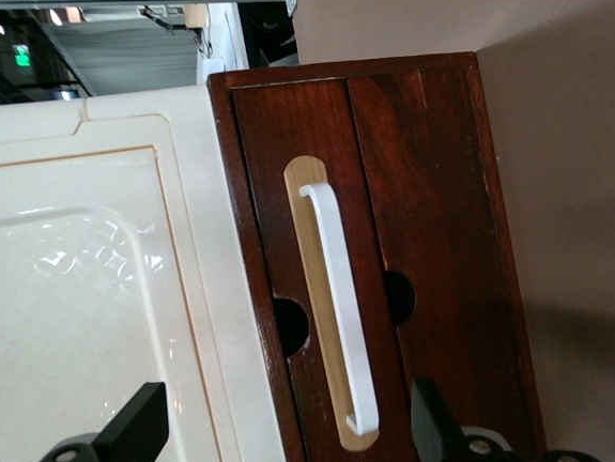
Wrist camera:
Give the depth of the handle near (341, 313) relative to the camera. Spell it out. twenty-five centimetres
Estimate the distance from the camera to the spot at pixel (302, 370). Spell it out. twenty-eight centimetres
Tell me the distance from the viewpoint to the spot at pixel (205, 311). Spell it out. twenty-six centimetres
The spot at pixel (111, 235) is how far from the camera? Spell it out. twenty-five centimetres
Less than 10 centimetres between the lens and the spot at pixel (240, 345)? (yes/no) no
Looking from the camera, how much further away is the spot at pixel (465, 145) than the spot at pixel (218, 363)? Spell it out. four centimetres
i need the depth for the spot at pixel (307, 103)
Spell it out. twenty-eight centimetres
